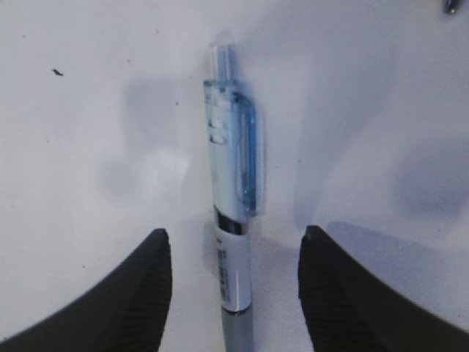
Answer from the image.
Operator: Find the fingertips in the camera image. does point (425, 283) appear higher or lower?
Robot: lower
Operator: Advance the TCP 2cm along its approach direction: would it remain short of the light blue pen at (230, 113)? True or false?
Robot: false
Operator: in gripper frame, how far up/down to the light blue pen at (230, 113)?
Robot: up: 4.1cm
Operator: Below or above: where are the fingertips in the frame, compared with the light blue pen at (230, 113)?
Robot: below
